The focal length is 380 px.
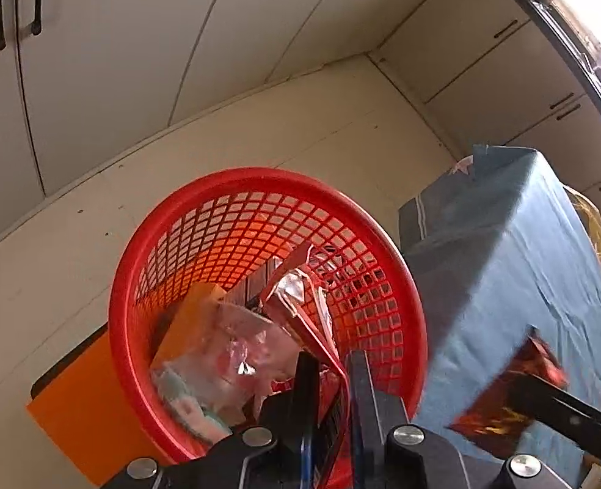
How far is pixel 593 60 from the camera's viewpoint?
124.8 centimetres

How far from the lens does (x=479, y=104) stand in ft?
4.716

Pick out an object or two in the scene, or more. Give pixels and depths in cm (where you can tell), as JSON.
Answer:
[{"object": "orange board", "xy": [85, 409], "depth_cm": 27.7}, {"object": "blue-covered table", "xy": [519, 299], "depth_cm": 34.3}, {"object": "red mesh basket", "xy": [189, 250]}]

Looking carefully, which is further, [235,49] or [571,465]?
[235,49]

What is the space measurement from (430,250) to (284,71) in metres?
1.003

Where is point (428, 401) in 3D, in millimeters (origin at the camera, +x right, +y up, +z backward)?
(90, -112, -241)

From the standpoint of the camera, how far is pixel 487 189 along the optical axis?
1.710 ft

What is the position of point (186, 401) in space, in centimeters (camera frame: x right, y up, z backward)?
(-7.9, -10.5, -23.2)

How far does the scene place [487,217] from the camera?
0.419m

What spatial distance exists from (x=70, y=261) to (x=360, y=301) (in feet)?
2.586

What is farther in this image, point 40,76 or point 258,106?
point 258,106

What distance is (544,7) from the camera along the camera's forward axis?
1.258 meters

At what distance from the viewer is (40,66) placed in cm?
43.1

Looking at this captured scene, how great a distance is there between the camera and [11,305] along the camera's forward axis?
26.92 inches

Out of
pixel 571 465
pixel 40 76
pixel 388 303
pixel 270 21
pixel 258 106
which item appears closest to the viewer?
pixel 388 303

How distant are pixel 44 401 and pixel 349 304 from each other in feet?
0.957

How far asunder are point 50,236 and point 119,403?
0.689 metres

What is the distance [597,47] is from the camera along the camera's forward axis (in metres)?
1.229
